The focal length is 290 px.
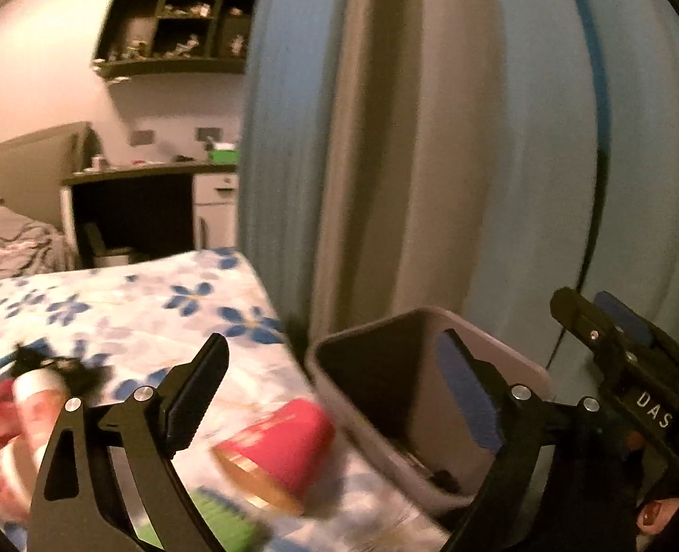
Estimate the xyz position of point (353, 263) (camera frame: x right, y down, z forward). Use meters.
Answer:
(0.024, -0.021, 0.474)

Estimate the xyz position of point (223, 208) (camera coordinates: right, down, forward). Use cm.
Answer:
(-56.5, -32.3, 127.1)

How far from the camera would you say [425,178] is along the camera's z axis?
0.360 m

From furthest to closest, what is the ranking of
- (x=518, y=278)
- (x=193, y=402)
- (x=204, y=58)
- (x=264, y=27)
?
(x=204, y=58) > (x=264, y=27) > (x=518, y=278) > (x=193, y=402)

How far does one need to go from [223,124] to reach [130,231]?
91.3cm

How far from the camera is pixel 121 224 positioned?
48.68 inches

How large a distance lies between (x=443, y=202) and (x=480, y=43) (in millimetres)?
243

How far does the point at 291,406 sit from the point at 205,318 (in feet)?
0.765

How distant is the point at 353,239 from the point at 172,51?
1674 millimetres

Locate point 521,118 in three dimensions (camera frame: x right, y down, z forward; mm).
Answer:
(232, -194, 263)

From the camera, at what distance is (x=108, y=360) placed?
9.92 inches

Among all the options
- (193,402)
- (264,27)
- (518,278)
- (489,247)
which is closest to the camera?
(193,402)

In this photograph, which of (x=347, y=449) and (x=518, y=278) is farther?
(x=518, y=278)

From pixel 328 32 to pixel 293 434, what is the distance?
0.623 m

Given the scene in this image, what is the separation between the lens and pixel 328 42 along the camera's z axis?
1.339ft

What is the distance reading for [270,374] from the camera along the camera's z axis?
0.300 m

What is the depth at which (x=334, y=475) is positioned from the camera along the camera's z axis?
7.72 inches

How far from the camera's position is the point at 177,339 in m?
0.325

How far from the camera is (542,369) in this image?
0.901 ft

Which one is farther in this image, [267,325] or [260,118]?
[260,118]

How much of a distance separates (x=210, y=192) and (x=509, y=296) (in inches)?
50.85

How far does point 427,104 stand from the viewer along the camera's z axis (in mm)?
319

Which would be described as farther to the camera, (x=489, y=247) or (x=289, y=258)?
(x=289, y=258)
